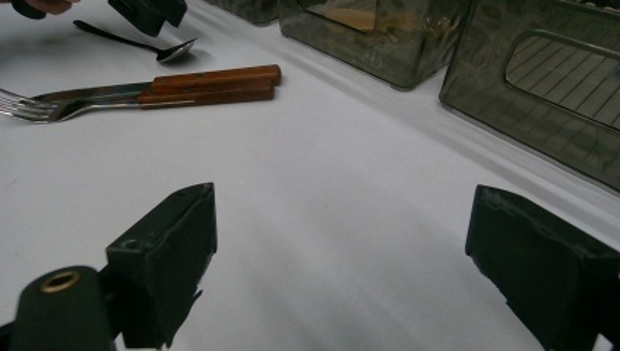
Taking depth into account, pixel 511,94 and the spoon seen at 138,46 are 316mm apart.
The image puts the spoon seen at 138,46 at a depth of 304mm.
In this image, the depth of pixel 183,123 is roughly 218mm.
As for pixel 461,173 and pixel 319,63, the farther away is pixel 319,63.
